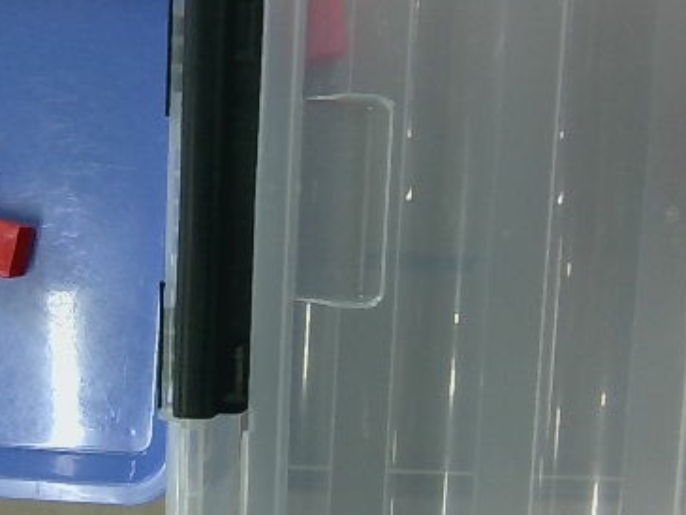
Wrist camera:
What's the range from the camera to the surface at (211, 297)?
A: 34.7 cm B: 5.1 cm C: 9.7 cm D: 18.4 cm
A
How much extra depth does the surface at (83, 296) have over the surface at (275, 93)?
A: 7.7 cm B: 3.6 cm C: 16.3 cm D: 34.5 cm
C
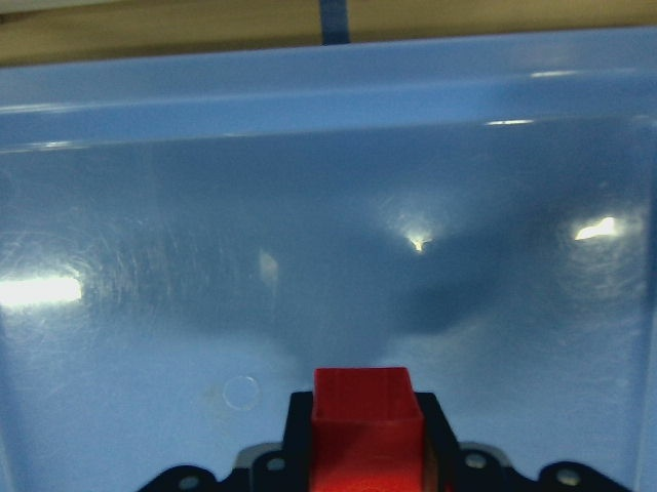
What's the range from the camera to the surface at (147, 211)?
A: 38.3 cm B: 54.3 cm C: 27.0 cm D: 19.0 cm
D
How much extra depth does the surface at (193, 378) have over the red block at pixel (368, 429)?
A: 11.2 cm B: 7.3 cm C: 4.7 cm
B
